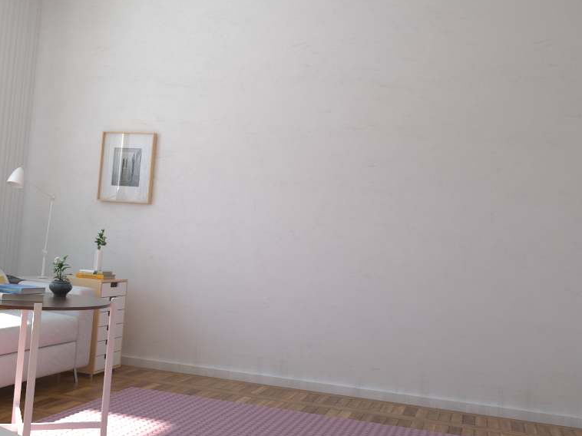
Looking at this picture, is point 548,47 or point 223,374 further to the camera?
point 223,374

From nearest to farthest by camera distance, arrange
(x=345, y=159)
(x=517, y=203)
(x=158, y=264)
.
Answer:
1. (x=517, y=203)
2. (x=345, y=159)
3. (x=158, y=264)

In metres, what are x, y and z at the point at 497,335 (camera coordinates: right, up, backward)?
(1.30, -0.74, -4.31)

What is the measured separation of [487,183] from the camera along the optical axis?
173 inches

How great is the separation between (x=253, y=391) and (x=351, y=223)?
128cm

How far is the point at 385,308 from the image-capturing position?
452 cm

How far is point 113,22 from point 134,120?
31.2 inches

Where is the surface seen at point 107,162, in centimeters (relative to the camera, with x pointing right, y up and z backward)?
(-138, 42, -510)

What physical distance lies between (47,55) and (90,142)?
821 millimetres

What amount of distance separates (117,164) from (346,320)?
2052 millimetres

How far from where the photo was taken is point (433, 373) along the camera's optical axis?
440cm

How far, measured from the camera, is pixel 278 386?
15.3 ft

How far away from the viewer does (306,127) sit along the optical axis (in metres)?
4.74

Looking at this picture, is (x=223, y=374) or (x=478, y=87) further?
(x=223, y=374)

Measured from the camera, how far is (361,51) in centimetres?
467

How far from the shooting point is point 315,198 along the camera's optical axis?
4.69 metres

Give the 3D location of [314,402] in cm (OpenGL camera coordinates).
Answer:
(15, -115, -425)

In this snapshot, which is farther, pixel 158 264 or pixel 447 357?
pixel 158 264

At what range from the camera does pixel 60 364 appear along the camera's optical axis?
4.00 m

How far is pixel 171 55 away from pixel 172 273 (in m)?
1.62

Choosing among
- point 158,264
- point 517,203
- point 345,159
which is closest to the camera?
point 517,203

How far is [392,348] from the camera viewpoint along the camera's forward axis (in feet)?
14.7

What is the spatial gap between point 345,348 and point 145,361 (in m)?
1.48
